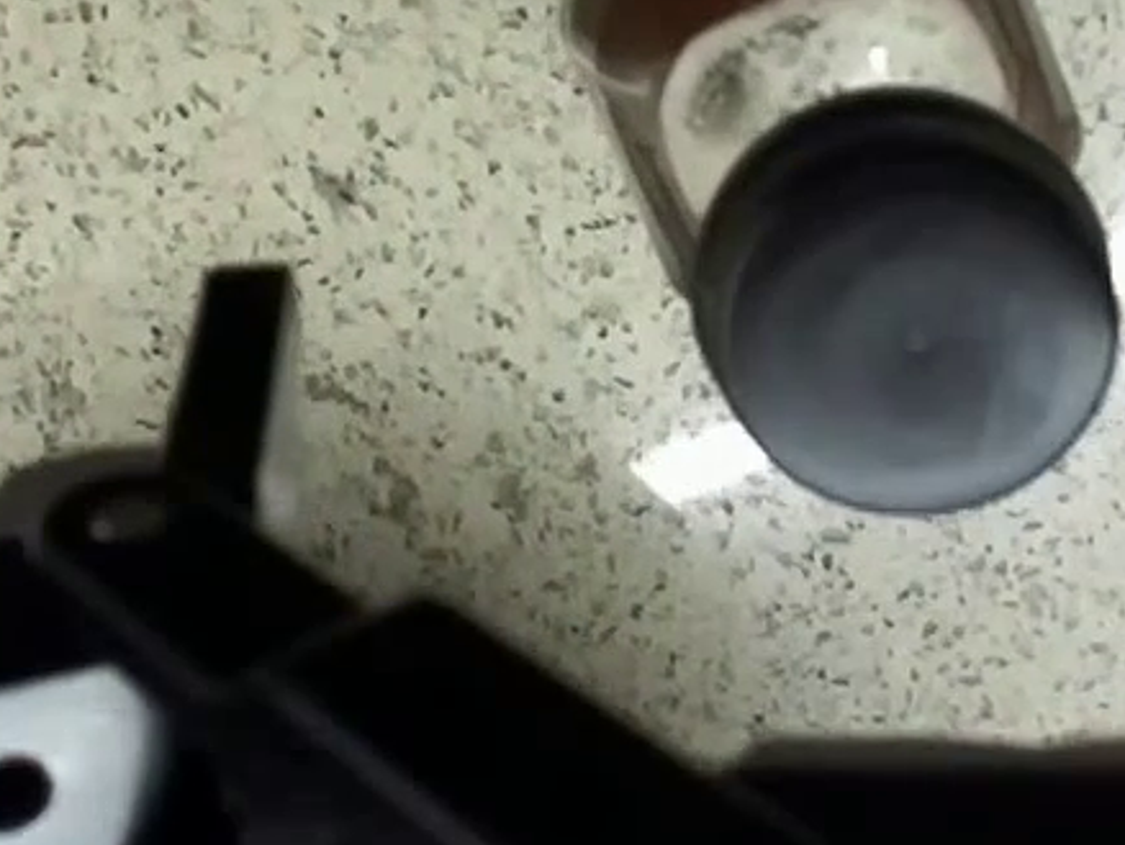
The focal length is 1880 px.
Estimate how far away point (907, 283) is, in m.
0.18
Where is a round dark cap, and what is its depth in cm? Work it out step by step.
Location: (905, 299)
Edges: (863, 94), (943, 511)
Size in the image = sqrt((943 - 863)^2 + (511 - 94)^2) = 425 px
Real size ≈ 4.1 cm
Distance = focal length * real size / size in the image = 1880 * 4.1 / 425 = 18.1 cm
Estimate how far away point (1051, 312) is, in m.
0.18
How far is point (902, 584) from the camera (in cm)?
42.1
